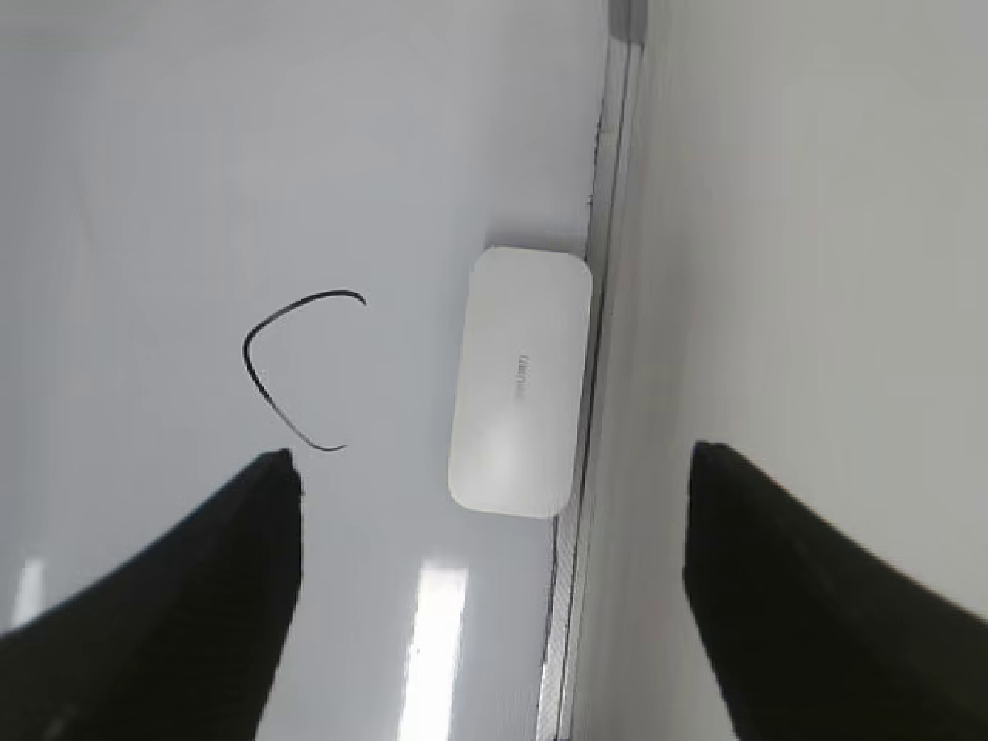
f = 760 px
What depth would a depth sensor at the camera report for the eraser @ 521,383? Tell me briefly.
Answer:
Around 15.6in.
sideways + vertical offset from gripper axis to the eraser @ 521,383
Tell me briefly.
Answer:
Go 0.8in to the right and 4.4in down.
